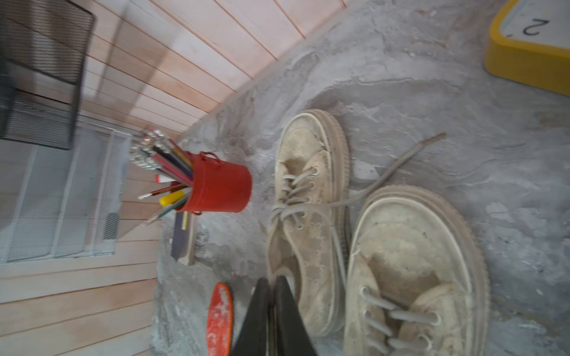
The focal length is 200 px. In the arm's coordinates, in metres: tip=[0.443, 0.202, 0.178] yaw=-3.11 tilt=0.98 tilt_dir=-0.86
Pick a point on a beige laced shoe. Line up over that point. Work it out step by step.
Beige laced shoe: at (410, 240)
Going straight down, the gripper lands at: (365, 260)
Offset right in the image ~ 0.037 m
Offset up in the image ~ 0.018 m
Image right, in the arm's axes = (cos(yaw), sin(yaw)) = (cos(-3.11), sin(-3.11)) = (-1.000, -0.032)
Image up, in the arm's axes = (-sin(yaw), cos(yaw)) = (0.032, -1.000)
Move = offset right * image right + offset up * image up = 0.037 * (-1.000, -0.032) + 0.018 * (0.032, -1.000) = (-0.036, -0.019) m
New position = tip + move = (0.443, 0.202) + (-0.036, -0.019) = (0.407, 0.183) m
Length of the move = sqrt((-0.036)**2 + (-0.019)**2) = 0.041 m
Lined up before moving (within 0.02 m)? 0.041 >= 0.02, so no
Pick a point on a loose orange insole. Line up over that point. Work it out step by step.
Loose orange insole: at (219, 317)
Going straight down, the gripper lands at: (365, 260)
Offset right in the image ~ -0.300 m
Offset up in the image ~ -0.131 m
Image right, in the arm's axes = (cos(yaw), sin(yaw)) = (cos(-3.11), sin(-3.11)) = (-1.000, -0.032)
Image up, in the arm's axes = (-sin(yaw), cos(yaw)) = (0.032, -1.000)
Move = offset right * image right + offset up * image up = -0.300 * (-1.000, -0.032) + (-0.131) * (0.032, -1.000) = (0.296, 0.141) m
New position = tip + move = (0.443, 0.202) + (0.296, 0.141) = (0.739, 0.343) m
Length of the move = sqrt(0.296**2 + 0.141**2) = 0.328 m
Lined up before moving (within 0.02 m)? 0.328 >= 0.02, so no
